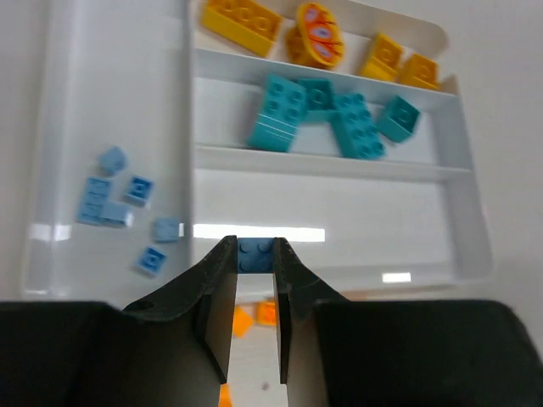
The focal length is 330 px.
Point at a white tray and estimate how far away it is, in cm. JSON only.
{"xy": [132, 82], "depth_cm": 25.8}
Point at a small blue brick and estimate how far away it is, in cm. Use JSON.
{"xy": [396, 123], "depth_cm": 30.4}
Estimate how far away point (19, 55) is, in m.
0.24
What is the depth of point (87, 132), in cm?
23.8
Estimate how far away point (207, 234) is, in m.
0.25
